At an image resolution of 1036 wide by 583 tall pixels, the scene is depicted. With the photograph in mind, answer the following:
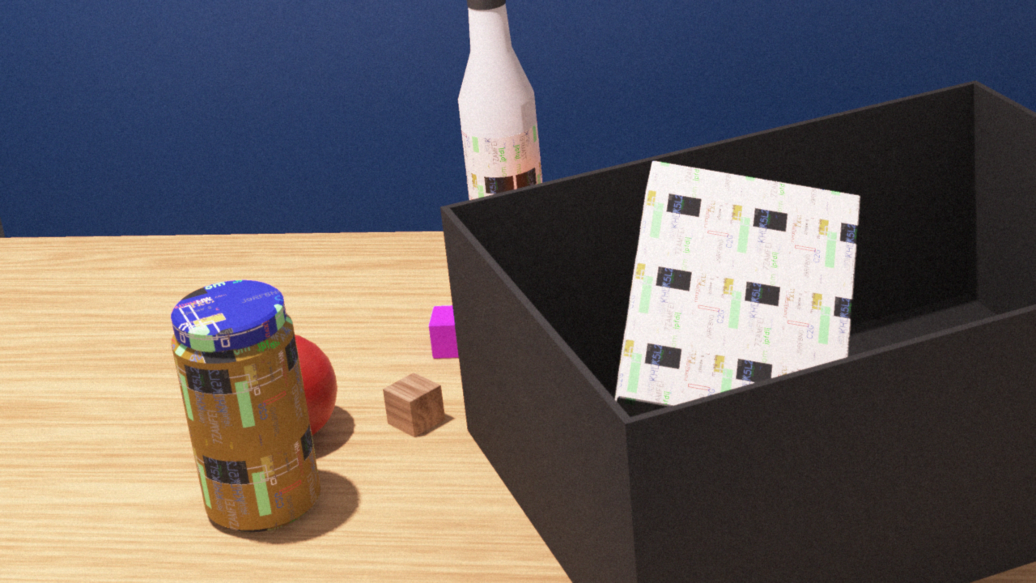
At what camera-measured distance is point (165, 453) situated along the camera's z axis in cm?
124.4

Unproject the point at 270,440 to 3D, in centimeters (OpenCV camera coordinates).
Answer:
(-15.4, 9.3, 111.5)

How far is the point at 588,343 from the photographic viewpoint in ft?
4.050

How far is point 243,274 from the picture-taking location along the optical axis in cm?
148.4

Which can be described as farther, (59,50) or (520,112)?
(59,50)

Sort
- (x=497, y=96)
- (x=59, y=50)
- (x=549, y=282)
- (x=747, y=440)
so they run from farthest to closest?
(x=59, y=50) > (x=497, y=96) > (x=549, y=282) > (x=747, y=440)

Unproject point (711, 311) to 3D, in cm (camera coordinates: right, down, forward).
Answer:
(11.2, 1.1, 103.7)

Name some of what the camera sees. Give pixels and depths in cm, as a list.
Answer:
- block (413, 404): 122.2 cm
- jar (245, 405): 109.8 cm

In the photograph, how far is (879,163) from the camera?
125.9 centimetres

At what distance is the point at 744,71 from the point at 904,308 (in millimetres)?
406

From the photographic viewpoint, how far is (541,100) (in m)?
1.700

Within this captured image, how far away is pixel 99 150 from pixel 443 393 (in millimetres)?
669

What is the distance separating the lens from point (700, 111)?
1681 mm

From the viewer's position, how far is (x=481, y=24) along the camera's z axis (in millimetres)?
1368

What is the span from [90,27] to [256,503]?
2.502 feet

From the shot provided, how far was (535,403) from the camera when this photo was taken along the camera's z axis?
3.454ft

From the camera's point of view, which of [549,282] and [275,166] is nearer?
[549,282]

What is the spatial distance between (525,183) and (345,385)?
0.233 metres
